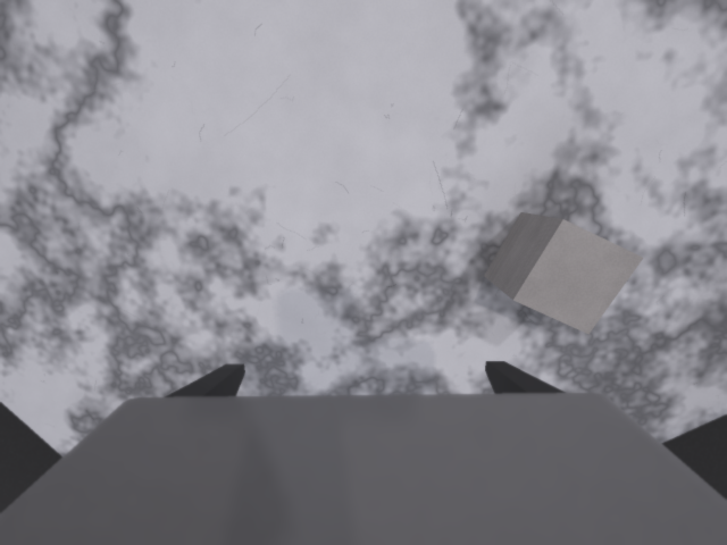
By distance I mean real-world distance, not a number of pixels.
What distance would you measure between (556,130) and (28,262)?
0.34 m

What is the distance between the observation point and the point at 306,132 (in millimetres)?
180

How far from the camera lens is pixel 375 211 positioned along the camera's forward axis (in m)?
0.19

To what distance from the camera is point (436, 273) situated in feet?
0.65

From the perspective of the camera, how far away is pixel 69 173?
0.19m

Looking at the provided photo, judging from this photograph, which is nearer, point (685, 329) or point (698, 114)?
point (698, 114)

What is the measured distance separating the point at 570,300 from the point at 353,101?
156 millimetres

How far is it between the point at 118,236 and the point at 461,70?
230 millimetres

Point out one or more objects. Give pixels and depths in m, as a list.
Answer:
- block (561, 269): 0.151 m

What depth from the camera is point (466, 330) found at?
0.685 ft

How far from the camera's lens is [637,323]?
0.665ft

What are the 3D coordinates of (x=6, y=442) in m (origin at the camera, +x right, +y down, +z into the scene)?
(-1.320, 0.627, 1.151)

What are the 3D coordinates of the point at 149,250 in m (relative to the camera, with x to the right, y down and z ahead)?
(-0.139, -0.014, 0.203)

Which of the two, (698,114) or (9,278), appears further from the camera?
(9,278)

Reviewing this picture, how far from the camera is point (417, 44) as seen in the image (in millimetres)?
166

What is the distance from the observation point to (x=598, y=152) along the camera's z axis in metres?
0.18

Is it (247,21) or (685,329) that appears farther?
(685,329)

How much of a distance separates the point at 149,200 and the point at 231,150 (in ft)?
0.20
